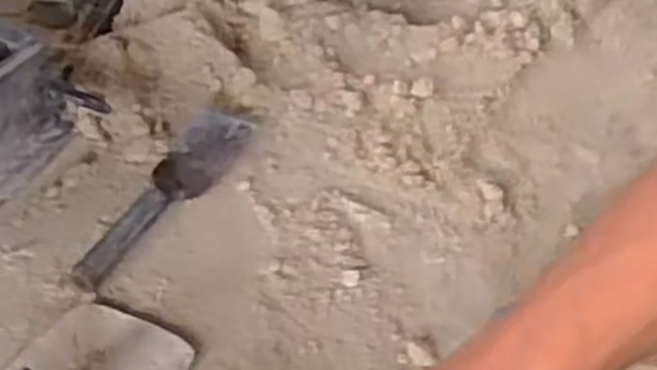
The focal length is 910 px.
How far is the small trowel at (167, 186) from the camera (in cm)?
90.4
